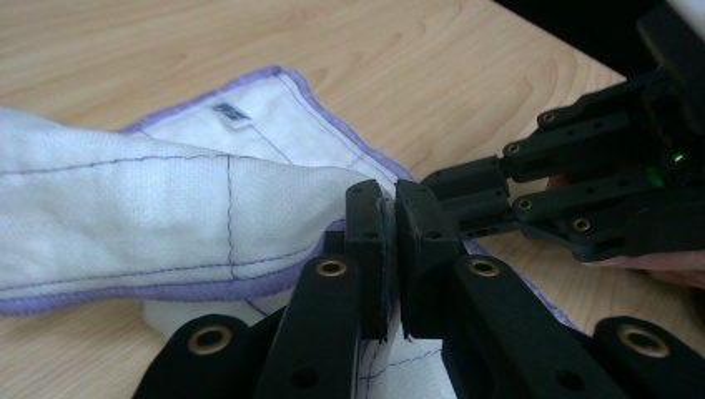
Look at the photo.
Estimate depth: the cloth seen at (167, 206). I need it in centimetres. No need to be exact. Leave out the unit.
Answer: 12
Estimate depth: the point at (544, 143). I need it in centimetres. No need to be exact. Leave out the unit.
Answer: 16
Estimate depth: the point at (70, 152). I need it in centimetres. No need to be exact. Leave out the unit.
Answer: 11
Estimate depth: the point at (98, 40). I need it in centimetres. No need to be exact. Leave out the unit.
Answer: 23
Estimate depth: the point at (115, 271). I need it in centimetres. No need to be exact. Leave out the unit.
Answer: 13
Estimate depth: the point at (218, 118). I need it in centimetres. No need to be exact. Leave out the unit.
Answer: 20
